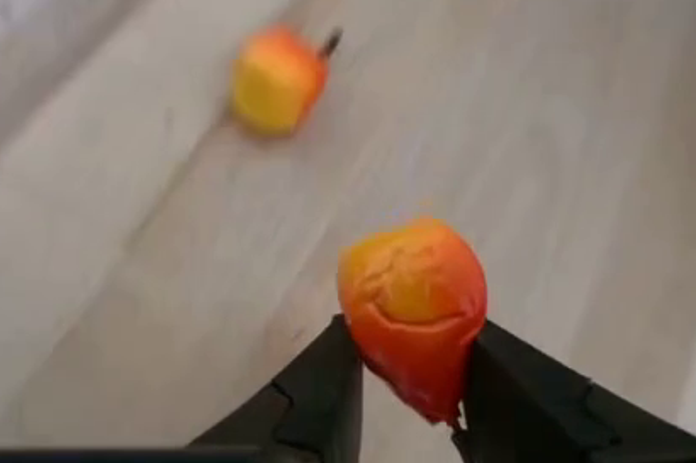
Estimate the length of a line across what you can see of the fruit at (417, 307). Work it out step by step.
True span ≈ 3.6 cm
Opposite edges: (392, 231), (457, 424)
Span in pixels = √((457 − 392)² + (424 − 231)²) = 204 px
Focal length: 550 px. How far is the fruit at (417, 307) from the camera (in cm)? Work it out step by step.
Depth = focal length × true span / span in pixels = 550 × 3.6 / 204 = 9.7 cm
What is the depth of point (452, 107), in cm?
20.9
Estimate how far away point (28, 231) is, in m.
0.159
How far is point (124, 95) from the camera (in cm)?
17.8
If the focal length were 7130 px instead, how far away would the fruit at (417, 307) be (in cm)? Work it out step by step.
Depth = focal length × true span / span in pixels = 7130 × 3.6 / 204 = 125.8 cm
